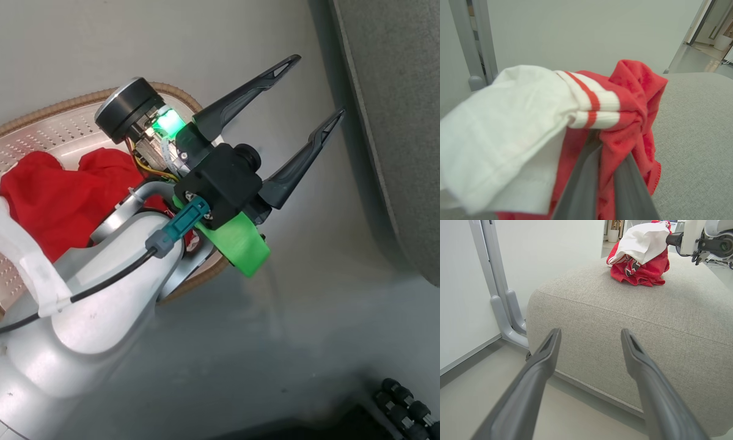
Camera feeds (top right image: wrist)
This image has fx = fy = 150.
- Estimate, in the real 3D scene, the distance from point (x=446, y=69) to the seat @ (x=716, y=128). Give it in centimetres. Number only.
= 71.6
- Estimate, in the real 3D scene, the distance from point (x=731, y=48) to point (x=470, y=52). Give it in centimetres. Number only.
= 390.0
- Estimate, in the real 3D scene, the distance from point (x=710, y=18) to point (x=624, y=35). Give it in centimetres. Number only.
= 380.1
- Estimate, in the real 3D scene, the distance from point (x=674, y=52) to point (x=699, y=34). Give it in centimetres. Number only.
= 332.6
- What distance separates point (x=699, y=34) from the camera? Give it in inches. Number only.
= 122.3
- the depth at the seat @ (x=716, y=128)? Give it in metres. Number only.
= 0.277
